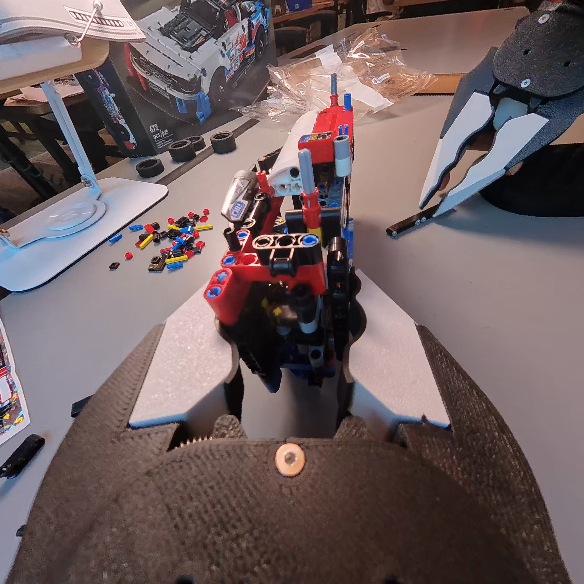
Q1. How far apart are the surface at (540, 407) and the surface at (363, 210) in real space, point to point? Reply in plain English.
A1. 9 in or so.

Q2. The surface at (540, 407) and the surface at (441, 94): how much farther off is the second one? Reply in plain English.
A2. 15 in farther.

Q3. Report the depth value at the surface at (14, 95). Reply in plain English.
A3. About 48 in from the camera.

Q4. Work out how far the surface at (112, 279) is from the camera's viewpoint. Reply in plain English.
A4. The depth is 10 in.

